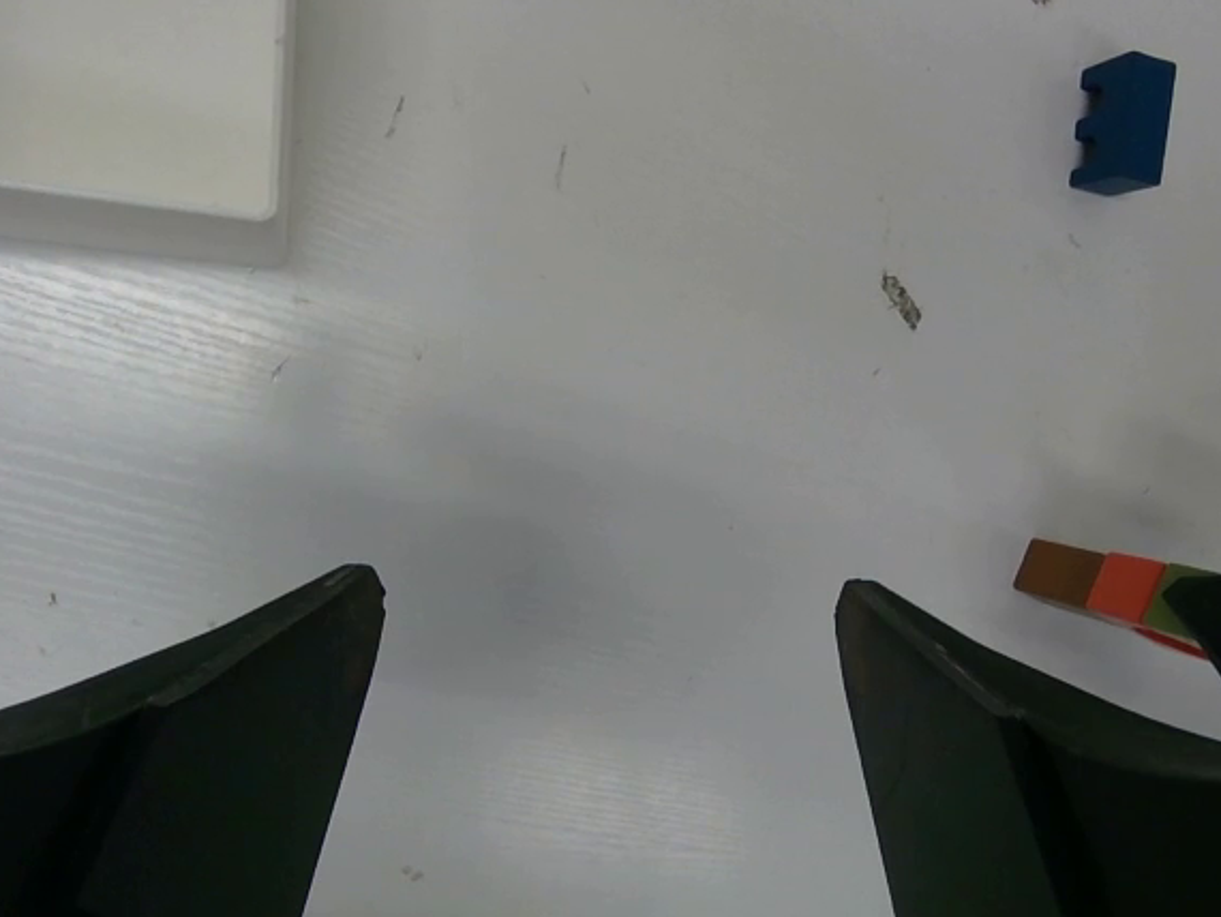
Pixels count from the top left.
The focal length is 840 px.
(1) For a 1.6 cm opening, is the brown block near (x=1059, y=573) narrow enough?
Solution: no
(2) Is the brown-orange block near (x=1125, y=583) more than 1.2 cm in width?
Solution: yes
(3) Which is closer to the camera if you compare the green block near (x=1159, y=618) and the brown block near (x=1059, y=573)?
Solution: the green block
